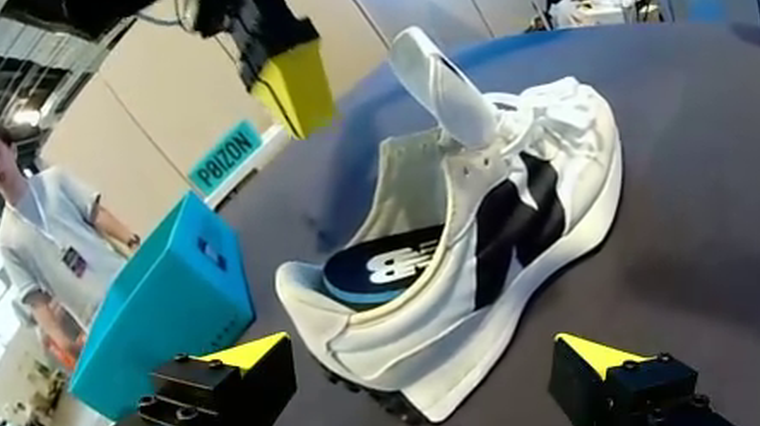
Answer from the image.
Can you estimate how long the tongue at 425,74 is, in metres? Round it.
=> about 0.07 m
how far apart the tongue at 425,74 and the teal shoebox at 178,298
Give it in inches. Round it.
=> about 15 in
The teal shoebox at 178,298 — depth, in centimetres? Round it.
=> about 34 cm
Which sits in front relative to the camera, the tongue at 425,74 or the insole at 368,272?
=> the tongue
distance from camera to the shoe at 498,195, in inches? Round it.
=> about 8 in
